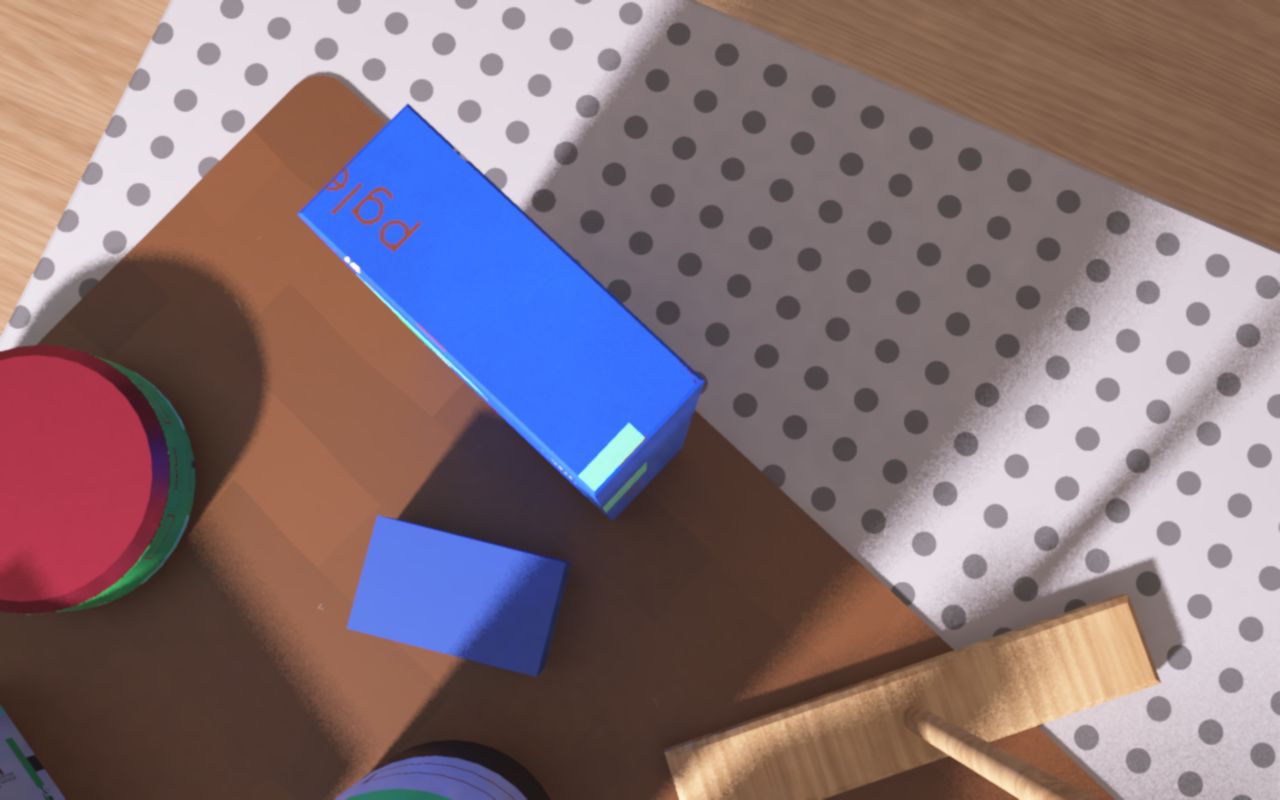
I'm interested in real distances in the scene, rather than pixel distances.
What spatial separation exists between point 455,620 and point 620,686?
0.215 ft

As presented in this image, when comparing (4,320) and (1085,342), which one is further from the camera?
(4,320)

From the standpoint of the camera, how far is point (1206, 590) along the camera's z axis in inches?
18.53

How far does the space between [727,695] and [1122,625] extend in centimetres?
13.0

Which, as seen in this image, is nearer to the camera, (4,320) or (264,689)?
(264,689)

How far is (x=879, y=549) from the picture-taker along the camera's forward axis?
1.550 feet

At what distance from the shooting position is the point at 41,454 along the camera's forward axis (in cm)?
44.0

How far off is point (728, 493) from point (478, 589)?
0.093 meters

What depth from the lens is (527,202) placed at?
48.6 centimetres

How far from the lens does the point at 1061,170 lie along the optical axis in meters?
0.487

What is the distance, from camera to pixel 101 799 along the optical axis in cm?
46.2

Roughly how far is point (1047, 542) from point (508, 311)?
0.249 meters

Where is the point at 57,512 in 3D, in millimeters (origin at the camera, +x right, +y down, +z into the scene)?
(-181, 35, 438)

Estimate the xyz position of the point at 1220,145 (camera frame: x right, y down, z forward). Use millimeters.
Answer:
(565, -248, 1366)

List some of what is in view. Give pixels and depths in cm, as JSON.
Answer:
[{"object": "box", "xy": [509, 310], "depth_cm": 29.9}]

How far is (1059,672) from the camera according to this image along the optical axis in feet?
1.490

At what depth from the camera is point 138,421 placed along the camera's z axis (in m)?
0.441

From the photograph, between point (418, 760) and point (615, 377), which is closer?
point (615, 377)
